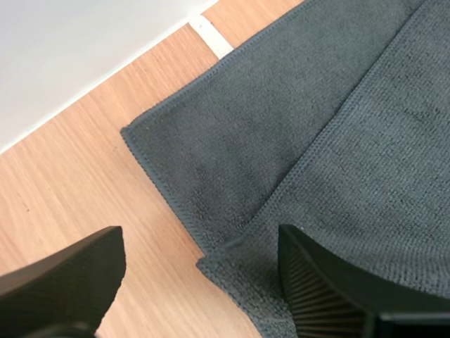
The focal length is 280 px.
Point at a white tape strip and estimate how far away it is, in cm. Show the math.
Location: (211, 36)
Edges: (195, 17), (227, 54)
Size in the image = √((227 − 195)² + (54 − 17)²) = 49 px
Real size ≈ 3.1 cm
Depth = focal length × real size ÷ size in the image = 280 × 3.1 ÷ 49 = 17.7 cm
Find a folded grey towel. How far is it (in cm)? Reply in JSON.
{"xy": [337, 127], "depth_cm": 15.6}
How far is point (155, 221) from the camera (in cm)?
15.3
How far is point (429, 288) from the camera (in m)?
0.13
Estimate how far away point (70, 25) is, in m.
0.12
